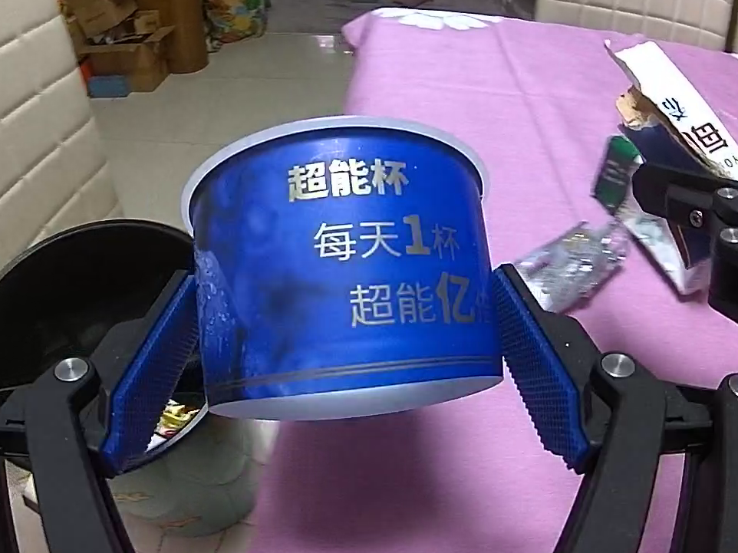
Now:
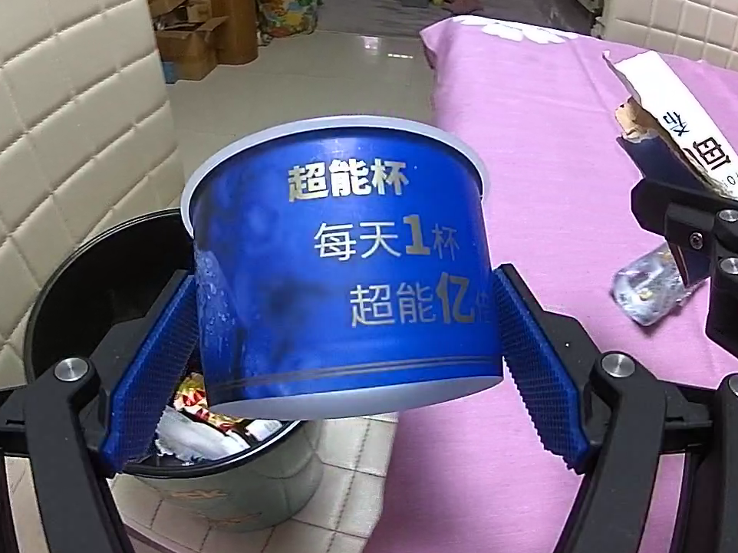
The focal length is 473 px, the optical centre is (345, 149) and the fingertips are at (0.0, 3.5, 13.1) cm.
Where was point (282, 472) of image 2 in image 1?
[221, 477]
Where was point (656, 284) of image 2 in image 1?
[550, 277]
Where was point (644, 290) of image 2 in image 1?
[540, 283]
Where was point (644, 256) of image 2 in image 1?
[546, 245]
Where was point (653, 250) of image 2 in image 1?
[558, 237]
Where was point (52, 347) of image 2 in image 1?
out of view
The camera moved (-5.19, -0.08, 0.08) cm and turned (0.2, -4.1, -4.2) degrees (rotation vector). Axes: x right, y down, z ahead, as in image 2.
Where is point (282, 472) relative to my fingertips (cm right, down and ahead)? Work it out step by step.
Match in image 1: (221, 477)
Lens distortion: too large to triangulate
Depth by eye ≈ 27.6 cm
Right of the camera ≈ -4.4 cm
Down from the camera ≈ 22.8 cm
From the fingertips = (right, down, depth) − fingertips = (-4.4, 22.8, 27.6) − (0.0, 3.5, 13.1) = (-4.4, 19.3, 14.5) cm
Between the fingers? no
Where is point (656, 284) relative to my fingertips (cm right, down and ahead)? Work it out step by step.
Match in image 1: (550, 277)
Lens distortion: too large to triangulate
Depth by eye ≈ 20.9 cm
Right of the camera ≈ 16.9 cm
Down from the camera ≈ 7.3 cm
From the fingertips = (right, down, depth) − fingertips = (16.9, 7.3, 20.9) − (0.0, 3.5, 13.1) = (16.9, 3.8, 7.8) cm
Between the fingers? no
